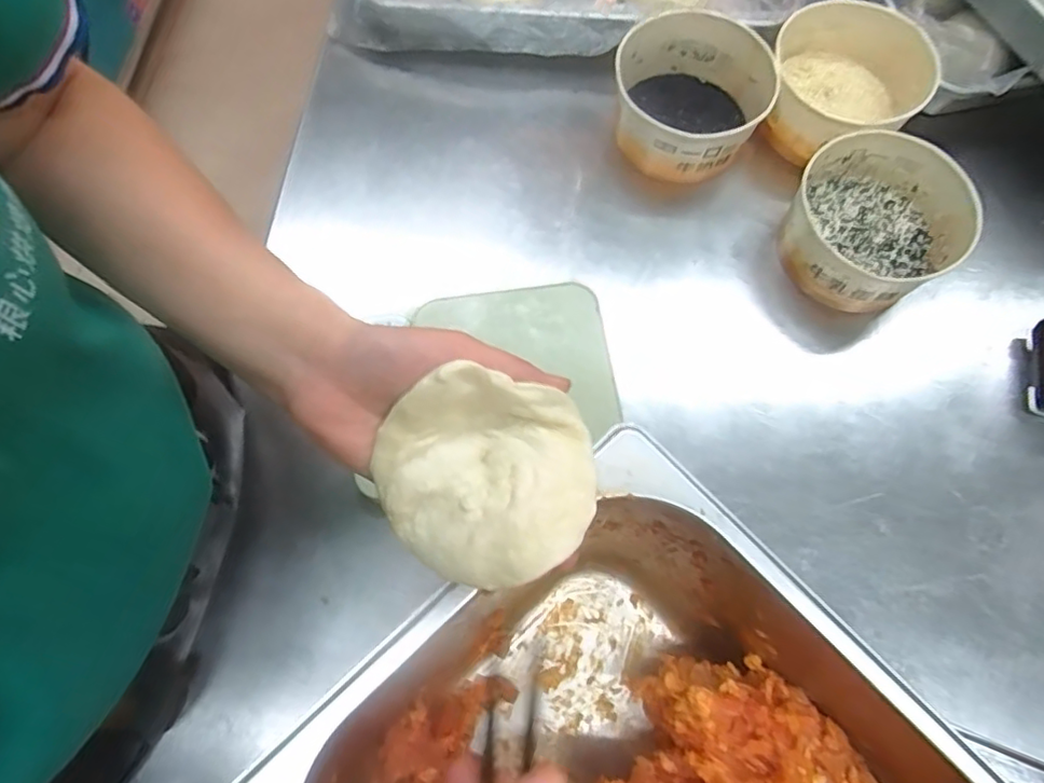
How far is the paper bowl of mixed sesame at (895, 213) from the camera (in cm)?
50.6
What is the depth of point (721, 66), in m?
0.506
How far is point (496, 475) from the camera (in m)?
0.268
